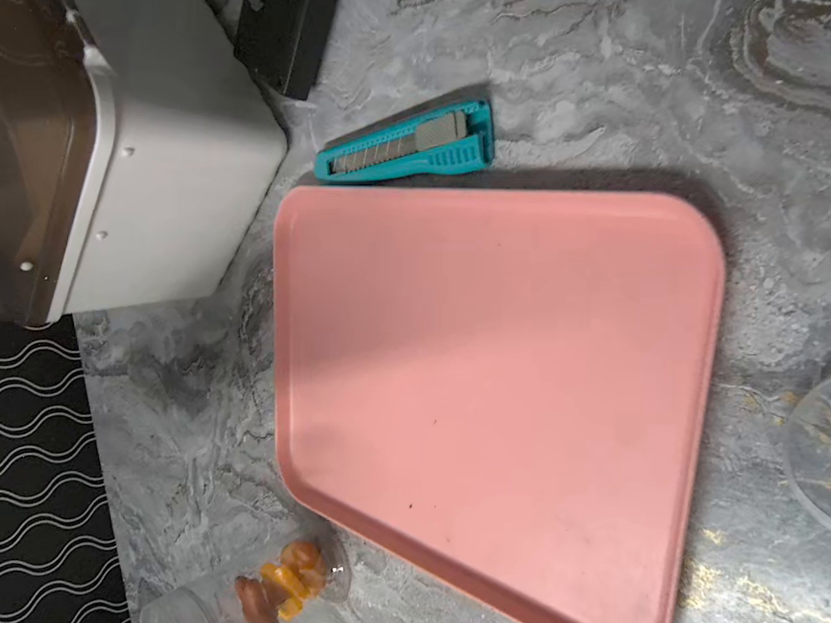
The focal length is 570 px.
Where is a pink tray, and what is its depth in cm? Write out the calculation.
Position in the image: (500, 364)
Endpoints: (491, 606), (501, 189)
Span in pixels = sqrt((501 - 491)**2 + (606 - 189)**2) = 417 px
Physical span ~ 22.3 cm
Depth = focal length * physical span / span in pixels = 570 * 22.3 / 417 = 30.5 cm
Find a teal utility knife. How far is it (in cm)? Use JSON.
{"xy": [406, 143], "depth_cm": 33.0}
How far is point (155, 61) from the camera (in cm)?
34.5
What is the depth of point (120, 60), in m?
0.322
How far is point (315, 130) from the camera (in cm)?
39.3
